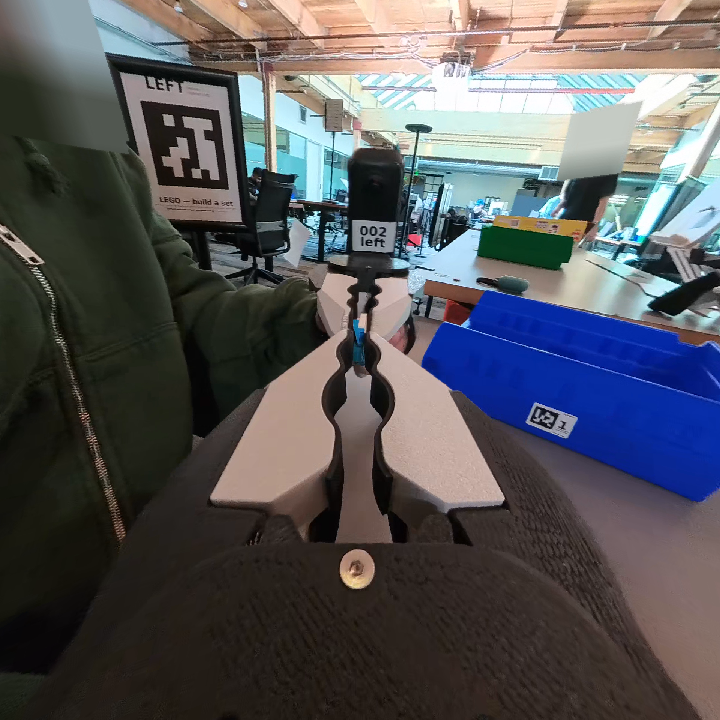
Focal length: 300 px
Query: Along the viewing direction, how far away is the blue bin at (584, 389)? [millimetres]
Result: approximately 287 mm
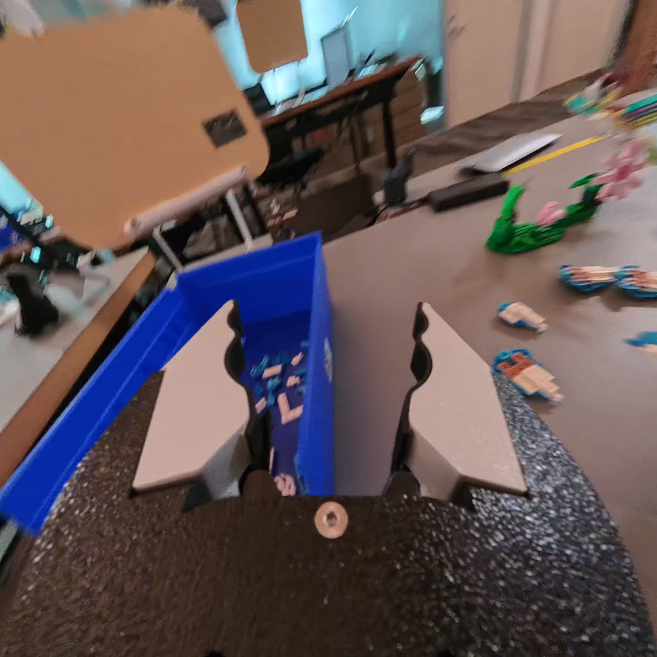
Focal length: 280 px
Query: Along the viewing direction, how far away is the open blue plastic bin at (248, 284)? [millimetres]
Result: approximately 386 mm
